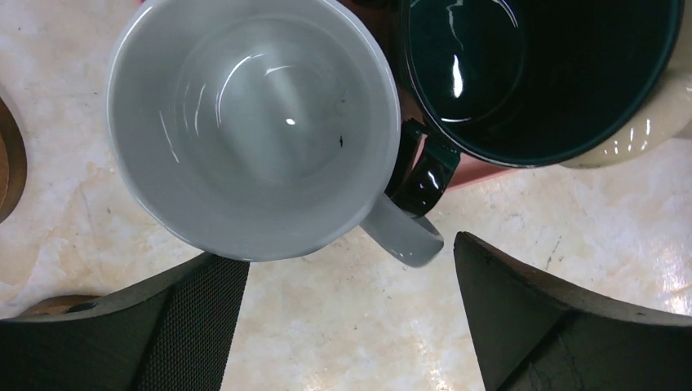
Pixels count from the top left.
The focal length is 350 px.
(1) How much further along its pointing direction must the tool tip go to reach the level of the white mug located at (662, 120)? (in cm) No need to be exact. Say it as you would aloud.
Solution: Two centimetres.
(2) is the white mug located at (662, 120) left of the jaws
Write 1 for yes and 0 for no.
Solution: 0
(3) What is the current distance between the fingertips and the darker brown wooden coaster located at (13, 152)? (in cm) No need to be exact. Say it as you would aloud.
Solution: Nineteen centimetres.
